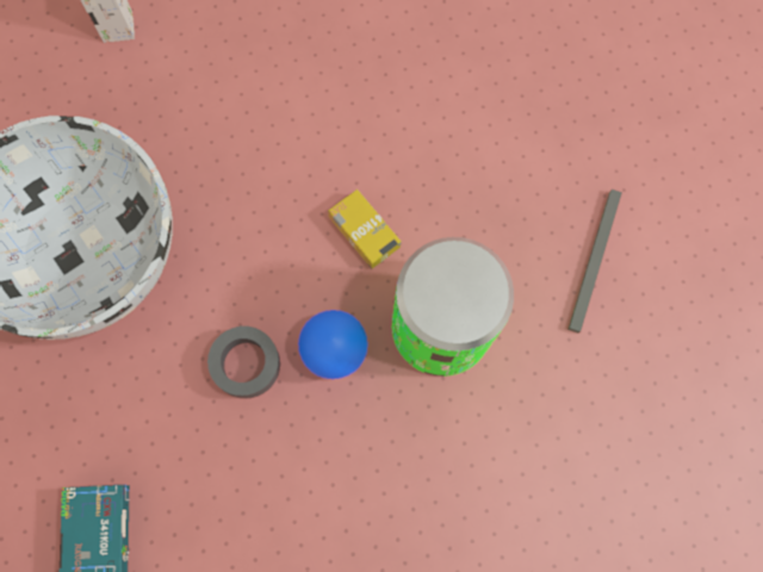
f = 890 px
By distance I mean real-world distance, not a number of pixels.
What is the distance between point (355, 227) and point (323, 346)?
About 4 in.
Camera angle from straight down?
About 15°.
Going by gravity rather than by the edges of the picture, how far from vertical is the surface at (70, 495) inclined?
About 90°.
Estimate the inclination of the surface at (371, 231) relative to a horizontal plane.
About 0°.
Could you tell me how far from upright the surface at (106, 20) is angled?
About 0°.
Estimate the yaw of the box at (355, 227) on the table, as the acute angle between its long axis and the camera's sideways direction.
About 51°.
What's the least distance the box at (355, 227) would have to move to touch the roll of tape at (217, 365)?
About 4 in.
